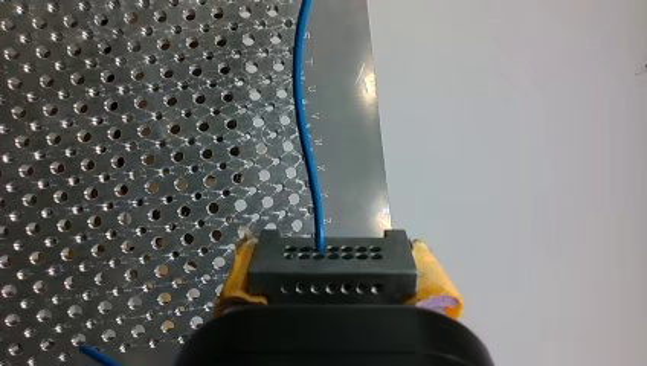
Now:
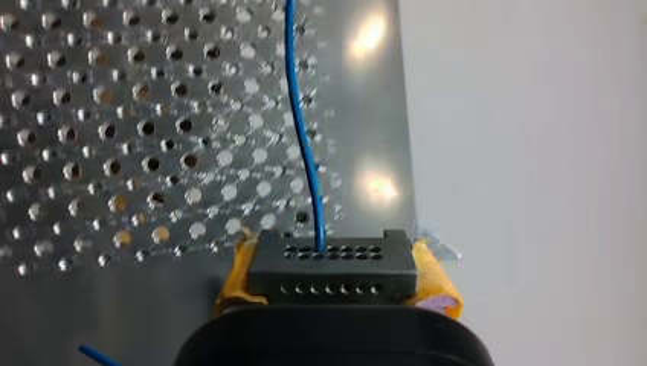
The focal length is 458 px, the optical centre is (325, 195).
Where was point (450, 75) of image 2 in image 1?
[425, 183]
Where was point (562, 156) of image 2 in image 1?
[523, 243]
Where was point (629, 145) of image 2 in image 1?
[582, 232]
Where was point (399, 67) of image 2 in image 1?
[382, 182]
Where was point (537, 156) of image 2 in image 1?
[502, 244]
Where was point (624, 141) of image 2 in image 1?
[577, 228]
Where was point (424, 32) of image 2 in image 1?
[403, 151]
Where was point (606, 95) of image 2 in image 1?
[559, 192]
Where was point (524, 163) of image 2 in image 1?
[490, 251]
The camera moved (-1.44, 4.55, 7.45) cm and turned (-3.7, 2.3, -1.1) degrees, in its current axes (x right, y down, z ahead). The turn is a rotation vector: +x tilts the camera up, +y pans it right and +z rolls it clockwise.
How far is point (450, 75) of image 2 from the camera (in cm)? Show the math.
In image 1: (425, 183)
Lens distortion: small
Corrected for the turn = (425, 183) rotated by (3.7, -2.3, 1.1) degrees = (407, 155)
Parallax in y = 155 - 75 = 80 px
Pixels from centre = 155 - 195 = -40 px
Depth = (focal length * move down - pixels from centre * move ahead) / parallax = (458 * 4.55 - (-40) * 7.45) / 80 = (2083.9 - (-298)) / 80 = 2381.9 / 80 = 29.8 cm
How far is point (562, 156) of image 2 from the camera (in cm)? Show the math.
In image 1: (523, 243)
Lens distortion: small
Corrected for the turn = (523, 243) rotated by (3.7, -2.3, 1.1) degrees = (500, 216)
Parallax in x = 500 - 562 = -62 px
Pixels from centre = 500 - 325 = 175 px
Depth = (focal length * move right - pixels from centre * move ahead) / parallax = (458 * (-1.44) - 175 * 7.45) / (-62) = (-659.52 - 1303.75) / (-62) = -1963.27 / (-62) = 31.7 cm
